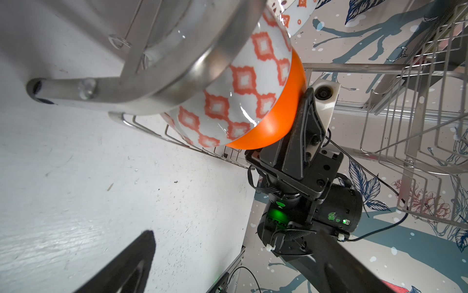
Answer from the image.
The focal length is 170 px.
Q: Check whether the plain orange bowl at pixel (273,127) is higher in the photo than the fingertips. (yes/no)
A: Yes.
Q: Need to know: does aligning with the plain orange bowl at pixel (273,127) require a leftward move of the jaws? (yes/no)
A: No
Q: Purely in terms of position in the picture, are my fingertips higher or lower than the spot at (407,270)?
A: The fingertips are higher in the picture.
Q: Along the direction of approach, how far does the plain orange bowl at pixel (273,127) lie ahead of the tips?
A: Close to 64 mm.
